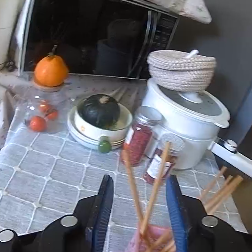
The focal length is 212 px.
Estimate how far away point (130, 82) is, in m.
0.717
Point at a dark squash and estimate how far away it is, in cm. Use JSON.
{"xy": [102, 110], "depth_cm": 51.3}
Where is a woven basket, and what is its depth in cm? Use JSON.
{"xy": [181, 69], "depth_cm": 46.8}
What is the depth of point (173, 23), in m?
0.621
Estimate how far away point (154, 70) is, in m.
0.508
